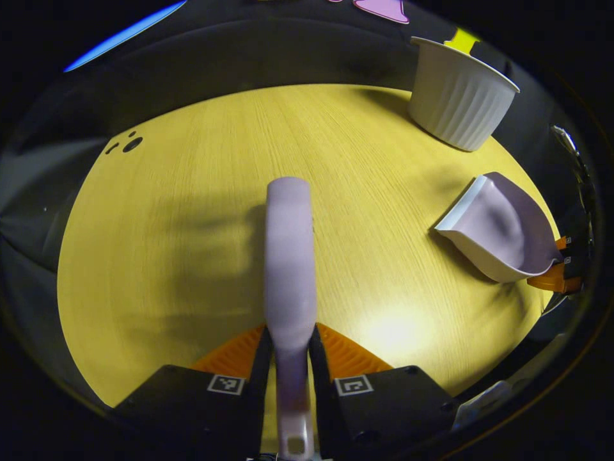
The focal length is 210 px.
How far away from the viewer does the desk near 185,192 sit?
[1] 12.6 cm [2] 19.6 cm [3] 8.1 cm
2

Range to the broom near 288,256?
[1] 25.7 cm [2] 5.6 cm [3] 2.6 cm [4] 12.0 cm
4

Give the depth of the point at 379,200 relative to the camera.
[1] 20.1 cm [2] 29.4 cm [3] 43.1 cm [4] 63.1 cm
1

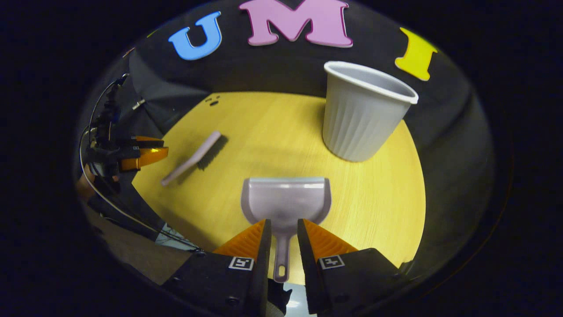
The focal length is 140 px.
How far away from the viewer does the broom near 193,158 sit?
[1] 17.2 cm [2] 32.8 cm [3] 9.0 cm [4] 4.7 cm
2

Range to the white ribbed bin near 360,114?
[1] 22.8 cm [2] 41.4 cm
1

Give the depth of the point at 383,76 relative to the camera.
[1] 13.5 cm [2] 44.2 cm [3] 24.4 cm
3

